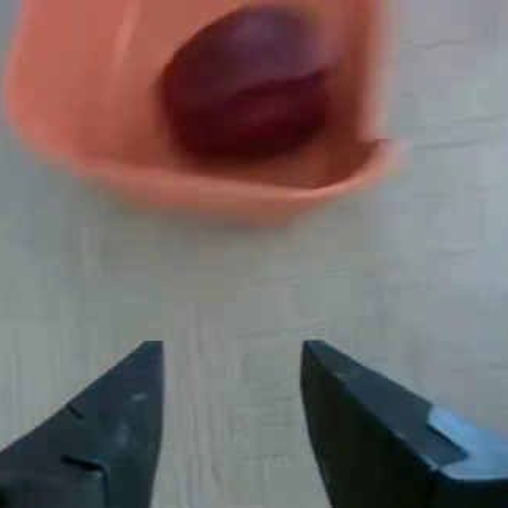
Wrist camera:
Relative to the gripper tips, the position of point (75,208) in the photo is higher.
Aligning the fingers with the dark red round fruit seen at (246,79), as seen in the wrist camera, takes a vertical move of 60 millimetres up.
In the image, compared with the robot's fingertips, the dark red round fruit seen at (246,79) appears higher.
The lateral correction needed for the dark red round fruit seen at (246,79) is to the right.
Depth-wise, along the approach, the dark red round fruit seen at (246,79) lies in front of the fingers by 132 millimetres.
